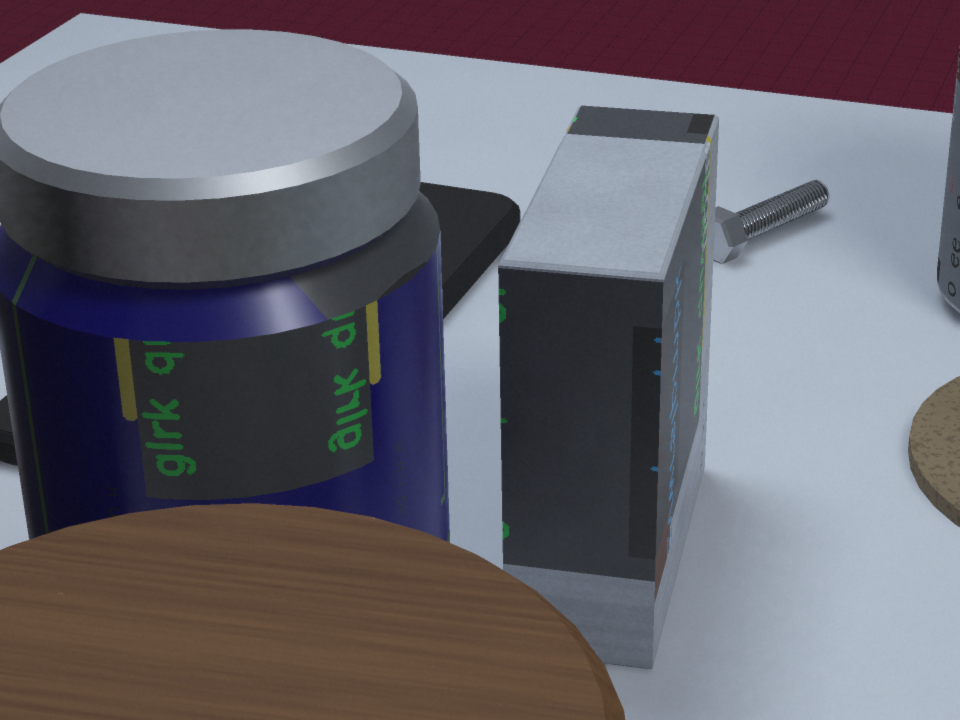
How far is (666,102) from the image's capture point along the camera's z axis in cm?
62.7

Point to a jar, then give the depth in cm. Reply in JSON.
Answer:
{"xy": [221, 283], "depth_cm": 25.0}

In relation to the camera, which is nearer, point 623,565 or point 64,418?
point 64,418

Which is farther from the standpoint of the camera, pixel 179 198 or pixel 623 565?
pixel 623 565

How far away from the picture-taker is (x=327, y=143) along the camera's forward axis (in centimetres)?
25.3

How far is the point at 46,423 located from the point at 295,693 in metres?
0.098

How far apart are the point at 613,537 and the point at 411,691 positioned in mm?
191

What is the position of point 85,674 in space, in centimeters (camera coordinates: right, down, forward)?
(-3.5, 2.8, 18.1)

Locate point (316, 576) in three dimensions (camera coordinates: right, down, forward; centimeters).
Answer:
(-1.6, 2.1, 19.4)

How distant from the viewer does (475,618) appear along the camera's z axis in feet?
0.615

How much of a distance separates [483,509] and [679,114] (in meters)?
0.093

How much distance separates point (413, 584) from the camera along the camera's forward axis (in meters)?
0.192

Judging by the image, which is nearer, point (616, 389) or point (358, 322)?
point (358, 322)

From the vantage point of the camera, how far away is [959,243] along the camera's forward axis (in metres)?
0.488

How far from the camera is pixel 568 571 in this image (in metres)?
0.372

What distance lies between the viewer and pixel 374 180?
25.5 cm

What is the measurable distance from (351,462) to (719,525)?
6.71 inches

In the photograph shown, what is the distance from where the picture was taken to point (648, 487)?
36.0 cm
